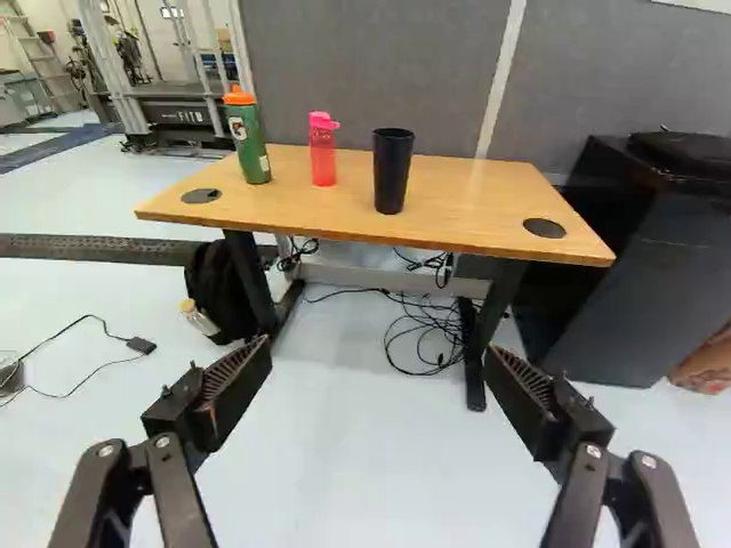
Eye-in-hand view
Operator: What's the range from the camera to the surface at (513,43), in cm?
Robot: 80.3
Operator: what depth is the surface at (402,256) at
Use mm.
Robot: 1373
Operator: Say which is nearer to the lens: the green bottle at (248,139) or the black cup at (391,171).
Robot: black cup
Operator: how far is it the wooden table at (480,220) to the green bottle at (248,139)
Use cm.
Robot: 61.3
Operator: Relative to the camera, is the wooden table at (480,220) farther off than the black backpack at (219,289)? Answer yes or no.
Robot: no
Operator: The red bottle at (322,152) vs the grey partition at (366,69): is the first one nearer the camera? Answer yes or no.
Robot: yes
